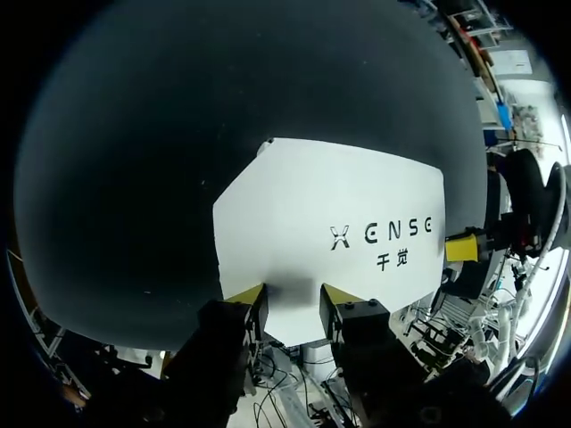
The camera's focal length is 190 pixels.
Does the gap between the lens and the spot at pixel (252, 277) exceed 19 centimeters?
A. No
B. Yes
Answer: A
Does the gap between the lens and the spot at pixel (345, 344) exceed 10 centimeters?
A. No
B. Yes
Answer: A
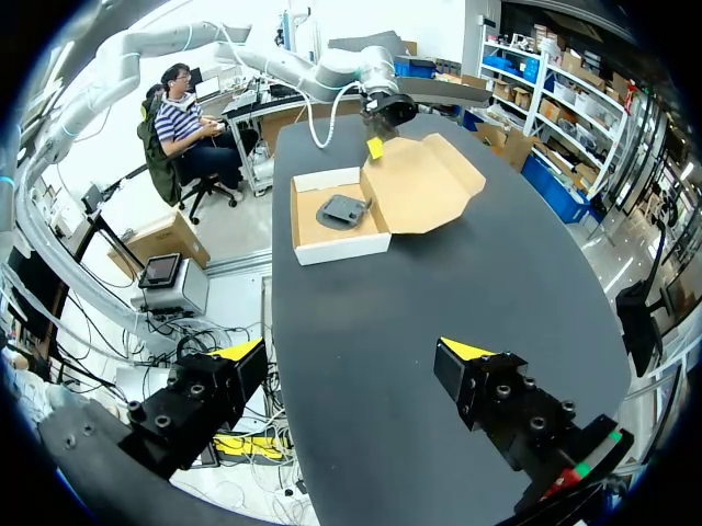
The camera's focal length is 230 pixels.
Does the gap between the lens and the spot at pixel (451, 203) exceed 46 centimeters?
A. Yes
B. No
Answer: B
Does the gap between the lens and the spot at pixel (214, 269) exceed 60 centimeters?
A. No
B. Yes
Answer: B
